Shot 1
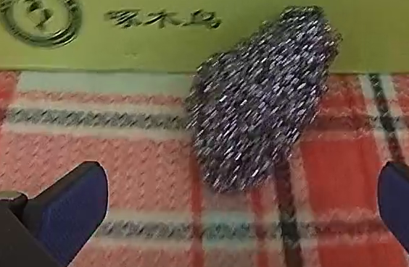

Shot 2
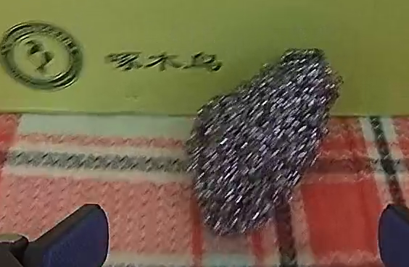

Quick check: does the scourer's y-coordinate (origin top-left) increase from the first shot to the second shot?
Yes
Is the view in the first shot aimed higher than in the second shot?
No
